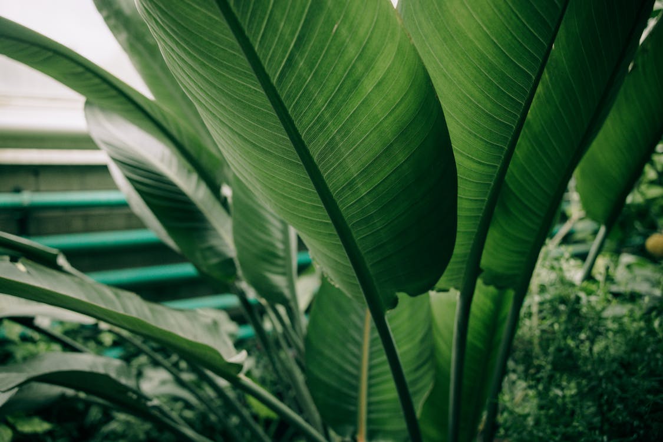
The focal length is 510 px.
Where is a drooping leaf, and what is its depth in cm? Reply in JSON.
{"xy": [168, 191], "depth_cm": 100.0}
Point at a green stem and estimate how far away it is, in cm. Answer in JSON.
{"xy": [298, 381], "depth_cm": 110.3}
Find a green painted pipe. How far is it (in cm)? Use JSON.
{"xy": [98, 240], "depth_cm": 161.9}
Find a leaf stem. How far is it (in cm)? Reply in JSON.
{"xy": [594, 251], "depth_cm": 113.0}
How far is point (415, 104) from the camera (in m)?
0.574
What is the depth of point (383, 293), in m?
0.715
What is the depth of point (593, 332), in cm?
93.0
